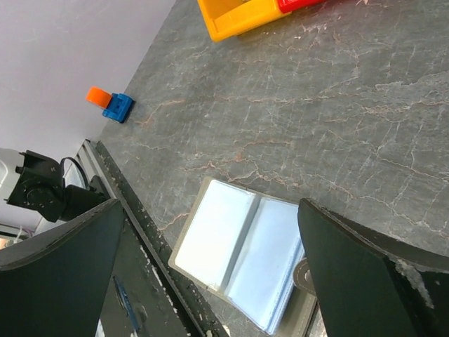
**Question:** How far is the fingertip position from the yellow plastic bin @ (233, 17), in inches?
**Answer:** Approximately 12.5 in.

